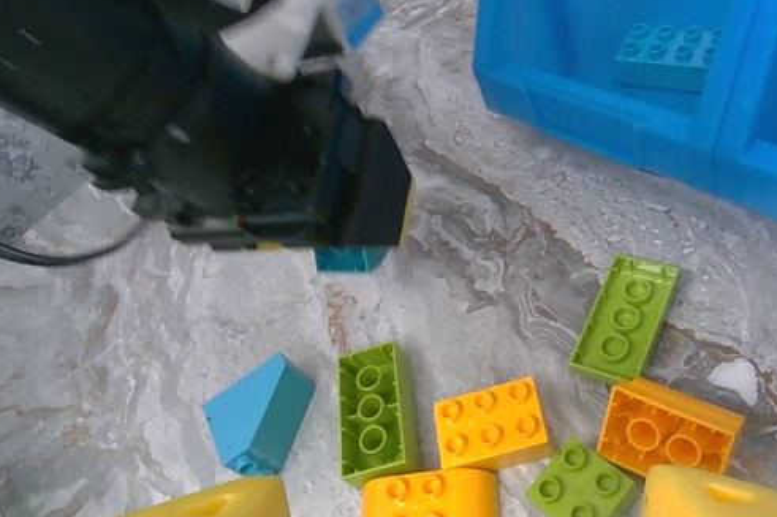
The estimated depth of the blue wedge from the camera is 11.7 in.
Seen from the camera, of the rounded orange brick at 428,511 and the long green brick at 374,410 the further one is the long green brick.
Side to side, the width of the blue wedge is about 2.3 in.
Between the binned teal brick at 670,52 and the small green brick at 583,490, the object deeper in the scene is the binned teal brick.
